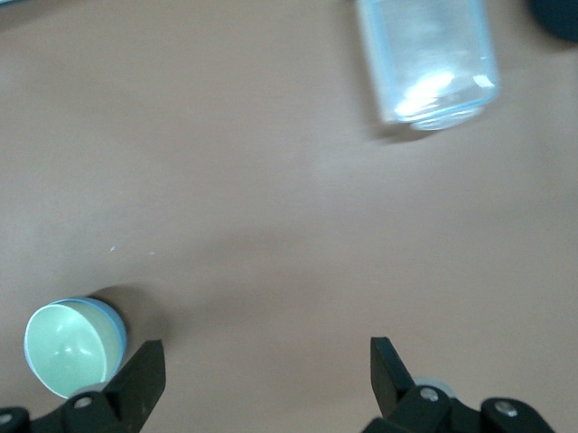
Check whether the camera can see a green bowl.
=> Yes
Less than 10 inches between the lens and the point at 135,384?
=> Yes
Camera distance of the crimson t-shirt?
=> Not visible
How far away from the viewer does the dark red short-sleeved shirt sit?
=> Not in frame
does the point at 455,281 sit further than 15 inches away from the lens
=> Yes
